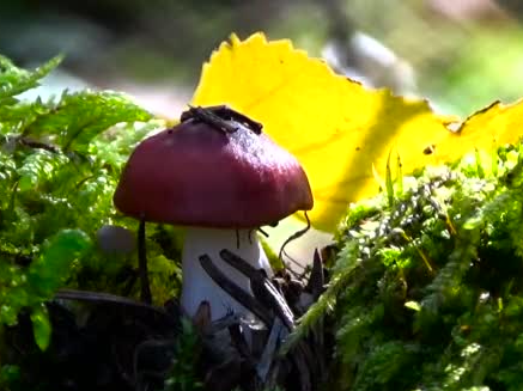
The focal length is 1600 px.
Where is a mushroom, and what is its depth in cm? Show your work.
Location: (214, 195)
Edges: (198, 109), (236, 312)
Size in the image = √((236 − 198)² + (312 − 109)²) = 207 px
Actual size ≈ 4.3 cm
Distance from the camera = focal length × actual size ÷ size in the image = 1600 × 4.3 ÷ 207 = 33.2 cm
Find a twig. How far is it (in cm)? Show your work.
Location: (108, 300)
Edges: (58, 291), (168, 315)
Size in the image = √((168 − 58)² + (315 − 291)²) = 113 px
Actual size ≈ 2.3 cm
Distance from the camera = focal length × actual size ÷ size in the image = 1600 × 2.3 ÷ 113 = 32.6 cm
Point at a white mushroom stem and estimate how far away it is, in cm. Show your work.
Location: (204, 282)
Edges: (193, 315), (239, 230)
Size in the image = √((239 − 193)² + (315 − 230)²) = 97 px
Actual size ≈ 2.1 cm
Distance from the camera = focal length × actual size ÷ size in the image = 1600 × 2.1 ÷ 97 = 34.6 cm
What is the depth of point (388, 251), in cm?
31.5
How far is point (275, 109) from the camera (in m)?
0.399
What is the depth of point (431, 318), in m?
0.302
